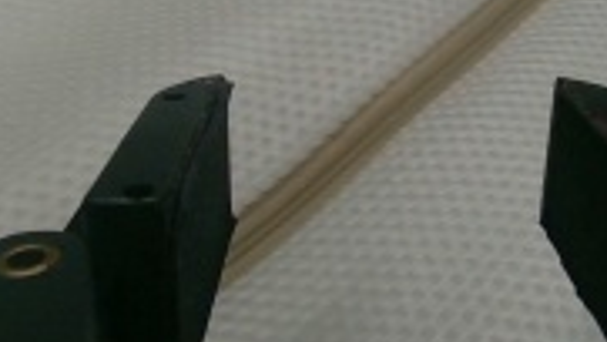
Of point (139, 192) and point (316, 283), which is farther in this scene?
point (316, 283)

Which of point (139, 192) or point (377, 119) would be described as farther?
point (377, 119)

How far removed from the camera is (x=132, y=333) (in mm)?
78

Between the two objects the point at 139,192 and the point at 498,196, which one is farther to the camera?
the point at 498,196

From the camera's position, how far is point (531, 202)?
17.2 cm

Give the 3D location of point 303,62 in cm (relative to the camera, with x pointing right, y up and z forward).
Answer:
(0.0, 2.8, 18.6)

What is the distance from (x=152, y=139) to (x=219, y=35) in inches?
4.24

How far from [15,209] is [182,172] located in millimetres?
80

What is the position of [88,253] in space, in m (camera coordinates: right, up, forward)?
(-0.021, -0.008, 0.073)

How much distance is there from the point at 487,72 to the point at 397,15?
0.095 ft

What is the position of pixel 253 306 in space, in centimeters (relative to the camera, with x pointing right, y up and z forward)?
(-1.0, -2.8, 15.5)

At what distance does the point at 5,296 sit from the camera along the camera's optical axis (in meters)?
0.066

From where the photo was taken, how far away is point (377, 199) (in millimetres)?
171

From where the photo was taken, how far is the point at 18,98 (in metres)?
0.174

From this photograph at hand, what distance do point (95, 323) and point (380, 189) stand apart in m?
0.114

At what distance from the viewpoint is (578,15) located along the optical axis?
0.210 metres

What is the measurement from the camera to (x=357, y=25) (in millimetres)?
195

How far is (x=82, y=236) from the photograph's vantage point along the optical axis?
7.4 centimetres

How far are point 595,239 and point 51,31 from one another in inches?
5.74

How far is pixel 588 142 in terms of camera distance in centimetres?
8.8

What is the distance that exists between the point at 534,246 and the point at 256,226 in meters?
0.063
